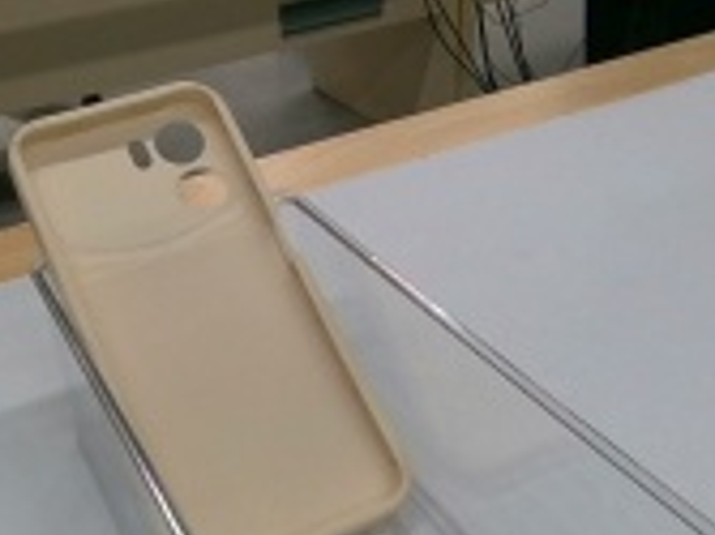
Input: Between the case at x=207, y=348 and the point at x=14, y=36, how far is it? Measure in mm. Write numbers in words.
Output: One thousand two hundred seventy millimetres
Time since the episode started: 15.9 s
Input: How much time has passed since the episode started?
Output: 15.9 s have passed since the episode started.
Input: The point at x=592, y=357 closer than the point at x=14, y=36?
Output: Yes
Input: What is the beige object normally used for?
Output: Protecting a phone
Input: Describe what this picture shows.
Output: An empty beige phone case with camera cutouts is propped up at an angle over a pale table with a wooden edge, with some dark cables in the background.
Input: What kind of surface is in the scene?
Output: It is a pale grey-blue tabletop with a light wood edge.
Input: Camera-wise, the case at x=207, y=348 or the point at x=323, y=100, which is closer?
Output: The case at x=207, y=348
